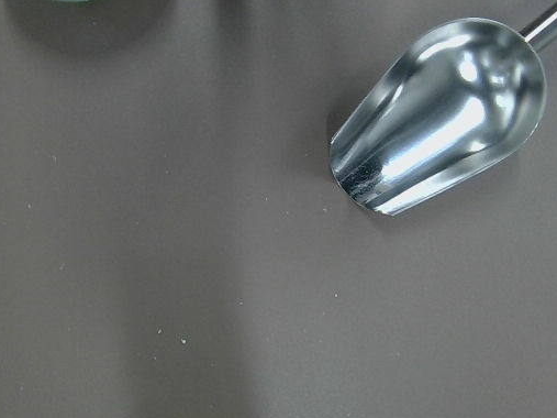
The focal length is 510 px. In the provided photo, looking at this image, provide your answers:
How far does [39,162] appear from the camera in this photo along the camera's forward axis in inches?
14.96

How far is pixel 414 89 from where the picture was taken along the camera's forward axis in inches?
13.85

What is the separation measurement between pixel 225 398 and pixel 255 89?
0.23 m

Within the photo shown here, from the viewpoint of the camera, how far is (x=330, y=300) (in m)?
0.38

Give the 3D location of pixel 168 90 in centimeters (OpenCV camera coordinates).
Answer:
(-8.3, -9.0, 38.0)

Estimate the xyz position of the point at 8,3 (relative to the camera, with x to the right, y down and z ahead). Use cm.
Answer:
(-20.9, -15.9, 38.0)

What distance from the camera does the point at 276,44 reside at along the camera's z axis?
0.38m

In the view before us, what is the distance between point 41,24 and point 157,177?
14.9 cm

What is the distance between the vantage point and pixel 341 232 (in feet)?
1.25

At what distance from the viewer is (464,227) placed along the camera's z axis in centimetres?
38.0

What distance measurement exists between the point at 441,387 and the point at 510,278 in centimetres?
9.4

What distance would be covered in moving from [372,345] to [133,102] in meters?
0.26

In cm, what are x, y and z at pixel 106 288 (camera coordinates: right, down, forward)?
(-13.1, 6.0, 38.0)

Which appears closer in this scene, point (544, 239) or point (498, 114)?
point (498, 114)

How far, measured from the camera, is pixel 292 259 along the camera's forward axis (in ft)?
1.25

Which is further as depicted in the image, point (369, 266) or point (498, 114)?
point (369, 266)

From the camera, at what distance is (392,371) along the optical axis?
0.38 meters

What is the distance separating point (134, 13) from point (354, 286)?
0.868 feet

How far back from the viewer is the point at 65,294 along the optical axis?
0.38 m

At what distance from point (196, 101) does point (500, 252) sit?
25.1cm
